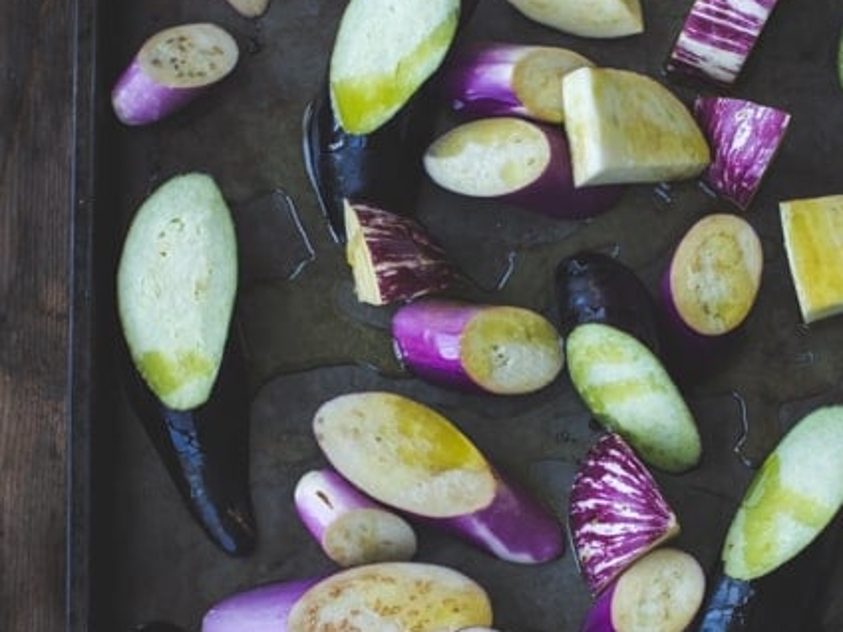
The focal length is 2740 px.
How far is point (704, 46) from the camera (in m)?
0.85
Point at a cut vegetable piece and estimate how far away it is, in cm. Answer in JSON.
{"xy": [191, 352], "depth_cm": 83.4}
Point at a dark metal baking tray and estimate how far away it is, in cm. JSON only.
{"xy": [317, 338], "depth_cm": 85.2}
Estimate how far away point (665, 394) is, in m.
0.83
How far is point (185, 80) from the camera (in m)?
0.85
